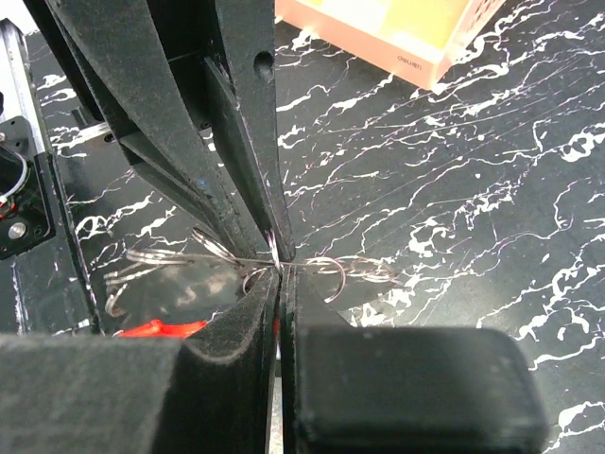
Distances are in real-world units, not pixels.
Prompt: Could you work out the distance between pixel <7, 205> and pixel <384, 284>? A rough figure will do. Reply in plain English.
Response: About 43 cm.

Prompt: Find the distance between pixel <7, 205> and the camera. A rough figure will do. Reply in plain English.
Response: Somewhere near 42 cm.

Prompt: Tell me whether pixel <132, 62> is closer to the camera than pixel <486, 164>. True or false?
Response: true

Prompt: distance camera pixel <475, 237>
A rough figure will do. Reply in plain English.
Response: Close to 36 cm.

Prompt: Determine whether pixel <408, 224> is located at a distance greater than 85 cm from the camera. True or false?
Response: false

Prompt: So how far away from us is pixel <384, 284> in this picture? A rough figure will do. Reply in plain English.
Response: Approximately 35 cm.

